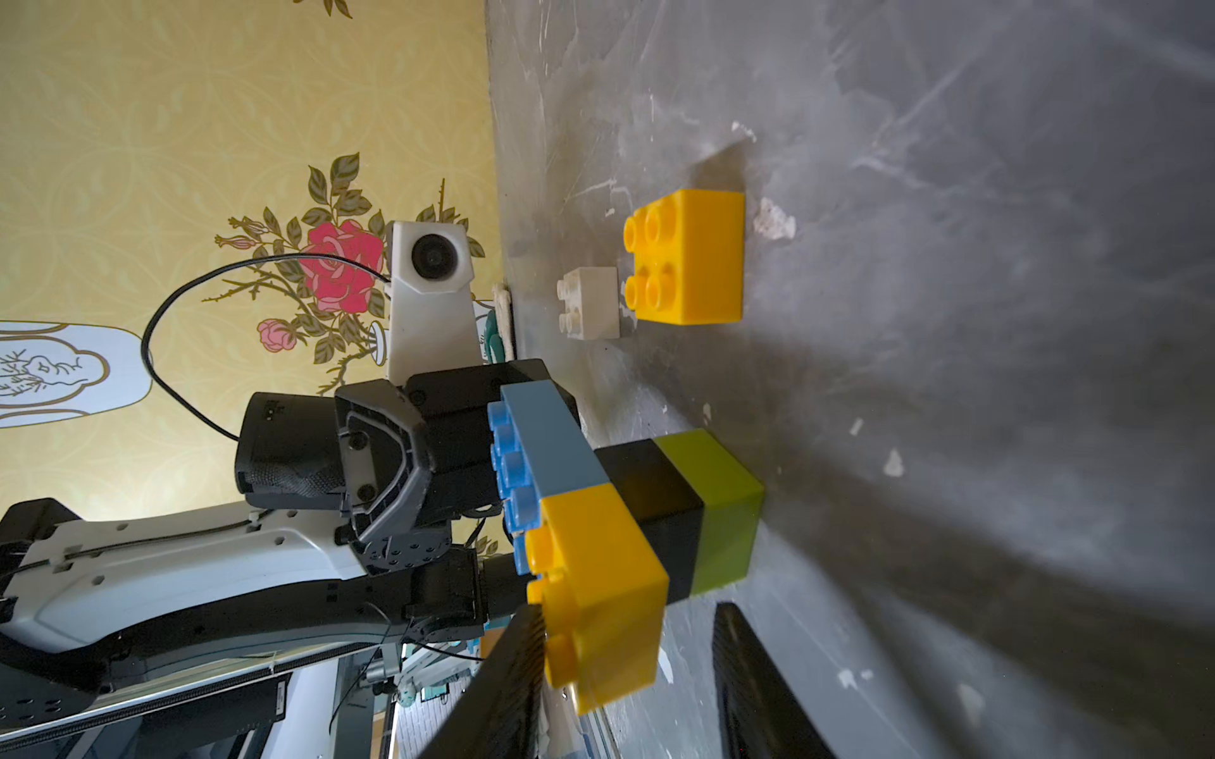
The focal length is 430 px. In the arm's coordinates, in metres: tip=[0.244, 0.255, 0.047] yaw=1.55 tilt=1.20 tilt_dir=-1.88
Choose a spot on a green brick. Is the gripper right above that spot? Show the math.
Green brick: at (722, 513)
Going straight down, the gripper lands at: (781, 579)
Error right in the image ≈ -0.008 m
Error up in the image ≈ 0.016 m
Image right, in the arm's axes = (cos(yaw), sin(yaw)) = (cos(1.55), sin(1.55)) = (0.021, 1.000)
Image up, in the arm's axes = (-sin(yaw), cos(yaw)) = (-1.000, 0.021)
Move = error right * image right + error up * image up = -0.008 * (0.021, 1.000) + 0.016 * (-1.000, 0.021) = (-0.016, -0.008) m
New position = tip + move = (0.244, 0.255) + (-0.016, -0.008) = (0.228, 0.247) m
Length of the move = sqrt((-0.016)^2 + (-0.008)^2) = 0.018 m
Lined up (within 0.02 m)? 0.018 < 0.02, so yes
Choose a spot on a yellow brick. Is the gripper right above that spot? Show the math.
Yellow brick: at (605, 577)
Going straight down, the gripper lands at: (781, 579)
Error right in the image ≈ 0.008 m (measured in the arm's xy plane; from this camera angle, the point appears left of the landing spot)
Error up in the image ≈ 0.017 m
Image right, in the arm's axes = (cos(yaw), sin(yaw)) = (cos(1.55), sin(1.55)) = (0.021, 1.000)
Image up, in the arm's axes = (-sin(yaw), cos(yaw)) = (-1.000, 0.021)
Move = error right * image right + error up * image up = 0.008 * (0.021, 1.000) + 0.017 * (-1.000, 0.021) = (-0.017, 0.008) m
New position = tip + move = (0.244, 0.255) + (-0.017, 0.008) = (0.227, 0.263) m
Length of the move = sqrt((-0.017)^2 + 0.008^2) = 0.019 m
Lined up (within 0.02 m)? 0.019 < 0.02, so yes
